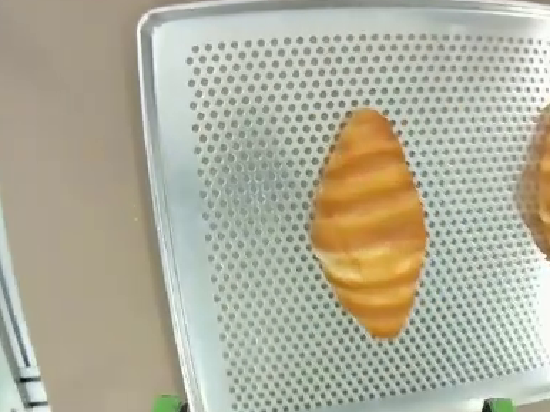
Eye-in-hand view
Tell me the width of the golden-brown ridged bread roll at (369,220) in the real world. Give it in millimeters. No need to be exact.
66
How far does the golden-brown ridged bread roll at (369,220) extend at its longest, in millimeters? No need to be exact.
128
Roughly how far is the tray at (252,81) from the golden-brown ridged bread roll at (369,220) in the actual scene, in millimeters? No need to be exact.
113
